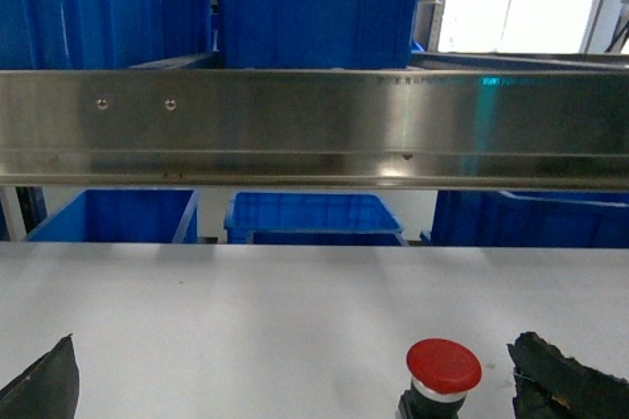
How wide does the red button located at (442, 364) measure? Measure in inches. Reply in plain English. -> In reality, the red button located at (442, 364) is 1.5 in wide.
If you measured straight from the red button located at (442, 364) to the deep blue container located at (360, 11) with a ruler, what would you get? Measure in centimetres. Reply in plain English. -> The red button located at (442, 364) and the deep blue container located at (360, 11) are 75.3 cm apart.
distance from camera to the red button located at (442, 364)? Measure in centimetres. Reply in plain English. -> Relative to the camera, the red button located at (442, 364) sits at a depth of 27.8 cm.
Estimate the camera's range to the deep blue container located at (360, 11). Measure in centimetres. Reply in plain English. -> The deep blue container located at (360, 11) appears at a camera distance of 87.4 cm.
